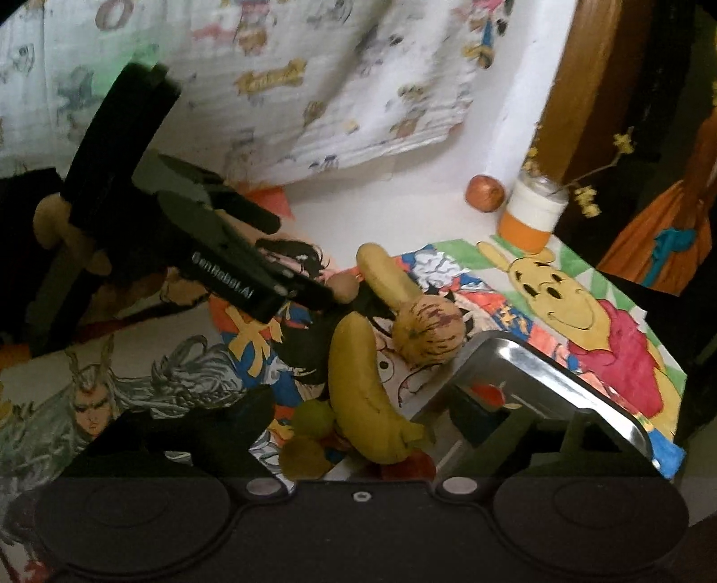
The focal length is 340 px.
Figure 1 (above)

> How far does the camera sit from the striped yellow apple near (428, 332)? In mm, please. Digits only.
228
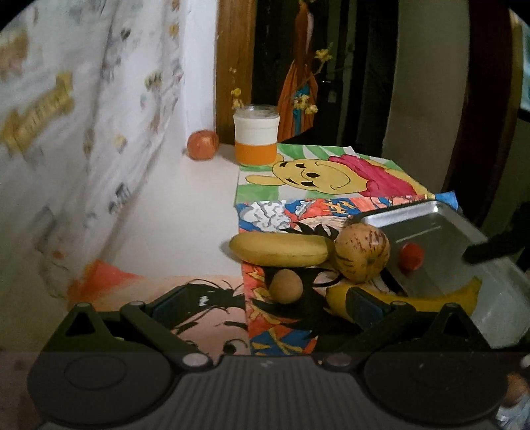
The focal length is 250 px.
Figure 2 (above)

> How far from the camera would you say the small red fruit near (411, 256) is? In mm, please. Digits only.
223
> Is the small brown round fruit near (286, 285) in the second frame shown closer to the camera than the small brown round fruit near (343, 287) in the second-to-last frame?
yes
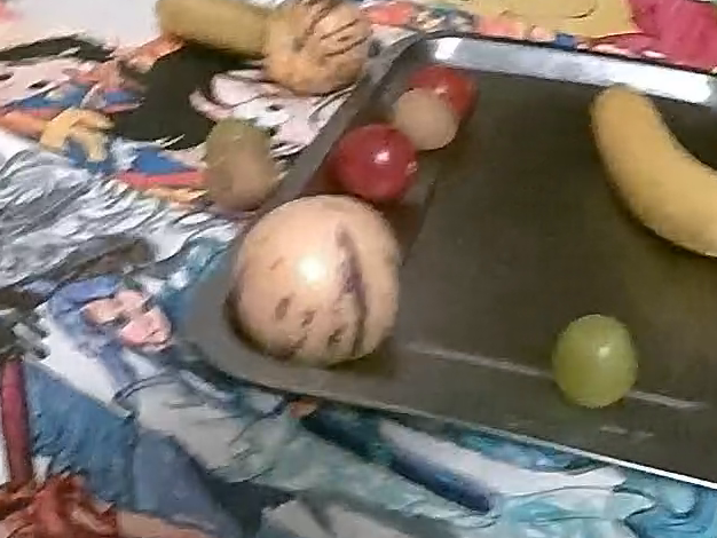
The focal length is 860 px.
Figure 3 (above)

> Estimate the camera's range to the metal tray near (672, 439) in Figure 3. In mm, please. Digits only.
232
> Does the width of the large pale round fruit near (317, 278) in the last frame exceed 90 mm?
no
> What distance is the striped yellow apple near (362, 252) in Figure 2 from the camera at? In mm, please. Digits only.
199
